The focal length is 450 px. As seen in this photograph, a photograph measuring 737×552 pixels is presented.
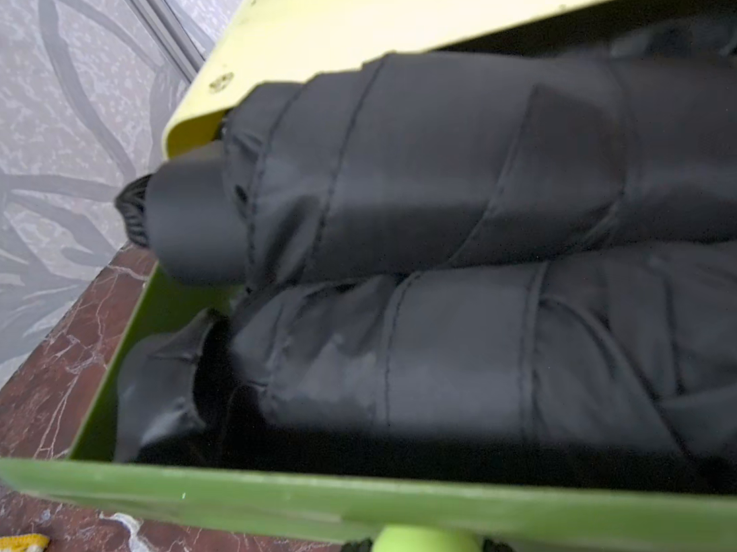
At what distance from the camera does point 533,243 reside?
86 mm

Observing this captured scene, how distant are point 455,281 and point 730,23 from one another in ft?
0.303

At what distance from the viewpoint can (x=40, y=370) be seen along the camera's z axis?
0.530 meters

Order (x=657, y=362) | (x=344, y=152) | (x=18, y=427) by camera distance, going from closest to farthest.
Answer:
(x=657, y=362), (x=344, y=152), (x=18, y=427)

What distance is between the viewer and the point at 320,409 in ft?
0.302

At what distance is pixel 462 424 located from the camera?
0.078 m

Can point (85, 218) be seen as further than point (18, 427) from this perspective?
Yes

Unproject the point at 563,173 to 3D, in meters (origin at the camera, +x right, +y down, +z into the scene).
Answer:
(0.037, -0.018, 0.082)

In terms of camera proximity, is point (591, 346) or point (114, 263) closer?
point (591, 346)

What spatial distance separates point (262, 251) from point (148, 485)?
0.151 ft

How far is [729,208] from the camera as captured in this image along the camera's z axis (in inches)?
3.08

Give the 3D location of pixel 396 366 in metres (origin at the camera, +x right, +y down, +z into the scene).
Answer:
(0.006, 0.016, 0.084)

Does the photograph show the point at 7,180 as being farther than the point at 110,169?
No

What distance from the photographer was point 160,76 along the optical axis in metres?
0.707

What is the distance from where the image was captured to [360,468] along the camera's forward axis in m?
0.090

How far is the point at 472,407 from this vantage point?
7.7 cm

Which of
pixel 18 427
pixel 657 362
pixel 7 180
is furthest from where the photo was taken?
pixel 7 180

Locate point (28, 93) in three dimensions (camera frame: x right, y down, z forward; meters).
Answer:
(-0.390, -0.196, 0.596)

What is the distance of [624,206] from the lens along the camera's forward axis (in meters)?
0.081

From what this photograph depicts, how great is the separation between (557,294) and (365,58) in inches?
3.13

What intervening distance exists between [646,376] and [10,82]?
71.7 cm

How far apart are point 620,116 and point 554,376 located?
5.0 centimetres

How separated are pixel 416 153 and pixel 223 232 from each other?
0.045 m
